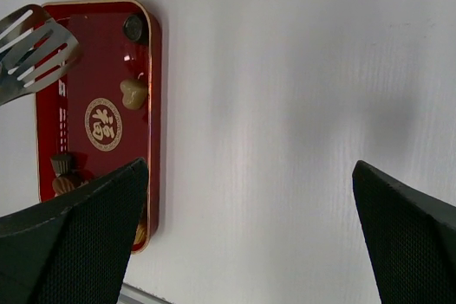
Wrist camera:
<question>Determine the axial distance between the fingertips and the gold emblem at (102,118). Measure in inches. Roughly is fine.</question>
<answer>6in.</answer>
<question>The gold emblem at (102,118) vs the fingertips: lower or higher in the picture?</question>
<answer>Higher.</answer>
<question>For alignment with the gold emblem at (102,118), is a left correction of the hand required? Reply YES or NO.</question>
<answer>YES.</answer>
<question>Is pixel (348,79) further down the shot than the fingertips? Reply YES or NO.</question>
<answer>NO.</answer>
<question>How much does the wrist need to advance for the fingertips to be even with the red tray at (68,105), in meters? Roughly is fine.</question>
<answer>0.17m.</answer>
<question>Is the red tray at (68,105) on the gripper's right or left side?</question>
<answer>Left.</answer>
